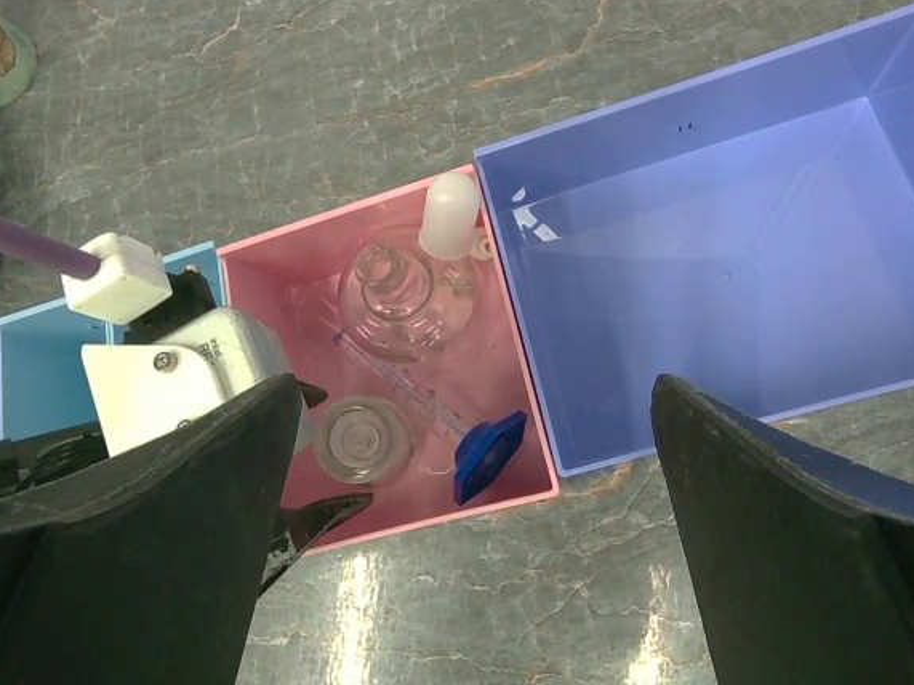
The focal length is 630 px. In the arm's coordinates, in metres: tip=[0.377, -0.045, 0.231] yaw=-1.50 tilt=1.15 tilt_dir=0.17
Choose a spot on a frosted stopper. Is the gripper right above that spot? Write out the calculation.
Frosted stopper: at (455, 197)
Spot straight below the gripper: (544, 430)
Offset right in the picture ≈ -0.037 m
Offset up in the picture ≈ 0.112 m
Picture right, in the arm's axes = (cos(yaw), sin(yaw)) = (cos(-1.50), sin(-1.50)) = (0.071, -0.997)
Picture up, in the arm's axes = (-sin(yaw), cos(yaw)) = (0.997, 0.071)
Move = offset right · picture right + offset up · picture up = -0.037 · (0.071, -0.997) + 0.112 · (0.997, 0.071) = (0.109, 0.045) m
New position = tip + move = (0.377, -0.045) + (0.109, 0.045) = (0.486, 0.000) m
Distance to move = √(0.109² + 0.045²) = 0.118 m
Lined up (within 0.02 m)? 0.118 ≥ 0.02, so no
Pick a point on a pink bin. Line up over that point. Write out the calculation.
Pink bin: at (284, 269)
Spot straight below the gripper: (544, 430)
Offset right in the picture ≈ -0.159 m
Offset up in the picture ≈ 0.103 m
Picture right, in the arm's axes = (cos(yaw), sin(yaw)) = (cos(-1.50), sin(-1.50)) = (0.071, -0.997)
Picture up, in the arm's axes = (-sin(yaw), cos(yaw)) = (0.997, 0.071)
Move = offset right · picture right + offset up · picture up = -0.159 · (0.071, -0.997) + 0.103 · (0.997, 0.071) = (0.091, 0.166) m
New position = tip + move = (0.377, -0.045) + (0.091, 0.166) = (0.468, 0.121) m
Distance to move = √(0.091² + 0.166²) = 0.189 m
Already lined up (within 0.02 m)? 0.189 ≥ 0.02, so no
